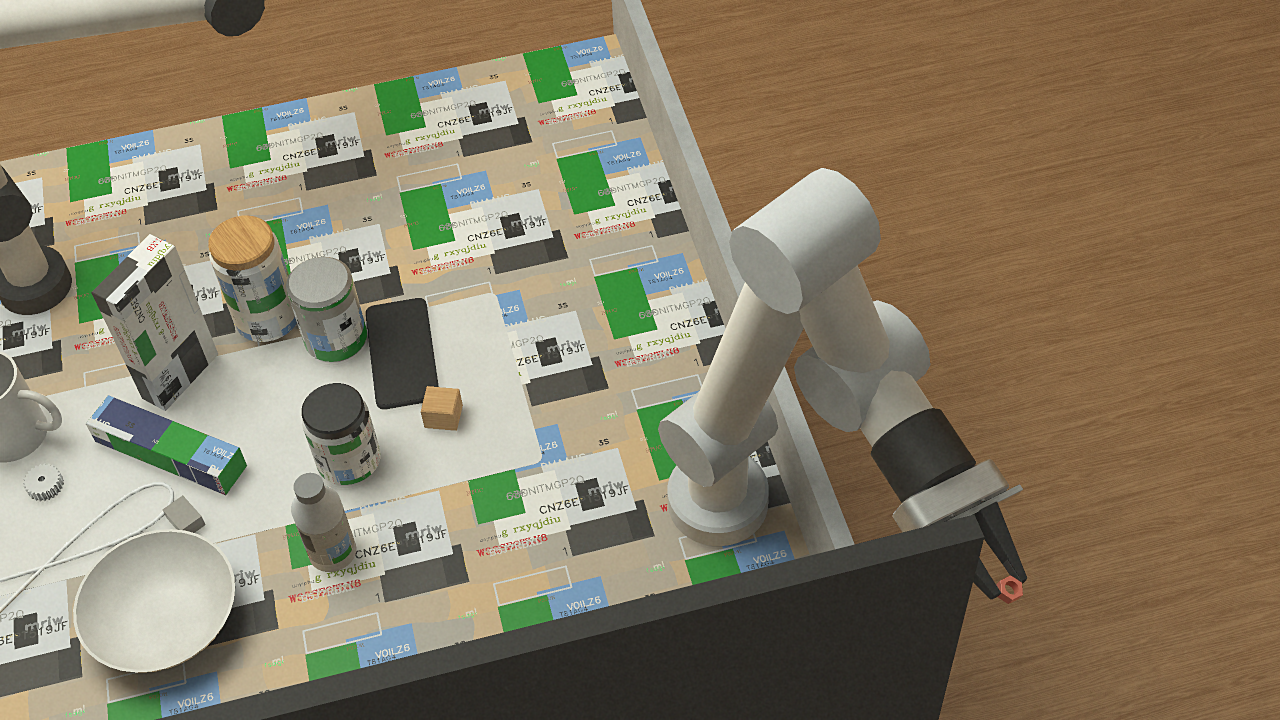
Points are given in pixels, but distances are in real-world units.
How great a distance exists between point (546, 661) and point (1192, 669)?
151.9 centimetres

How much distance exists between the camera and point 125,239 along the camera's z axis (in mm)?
2061

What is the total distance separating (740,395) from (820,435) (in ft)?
3.827

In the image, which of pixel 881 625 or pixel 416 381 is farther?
pixel 416 381

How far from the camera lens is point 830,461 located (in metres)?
2.651

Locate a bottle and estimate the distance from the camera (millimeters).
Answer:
[322,524], 1694 millimeters

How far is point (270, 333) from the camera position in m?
1.938

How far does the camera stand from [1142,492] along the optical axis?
2.595 m

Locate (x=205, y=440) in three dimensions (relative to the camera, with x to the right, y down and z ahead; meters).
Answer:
(-0.478, 0.088, 1.828)

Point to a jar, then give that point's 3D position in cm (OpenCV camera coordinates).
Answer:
(252, 277), at (-43.3, -9.2, 185.7)

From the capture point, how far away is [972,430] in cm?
267.6

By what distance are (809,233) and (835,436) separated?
1.416m

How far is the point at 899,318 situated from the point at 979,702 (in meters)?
1.099

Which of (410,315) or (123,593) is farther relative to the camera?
(410,315)

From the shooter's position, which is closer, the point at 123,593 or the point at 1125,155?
the point at 123,593

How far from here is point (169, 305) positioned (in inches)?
71.85

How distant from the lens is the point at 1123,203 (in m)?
2.953

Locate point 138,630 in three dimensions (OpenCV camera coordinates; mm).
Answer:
(-521, 281, 1729)

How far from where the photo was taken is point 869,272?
2.880 metres
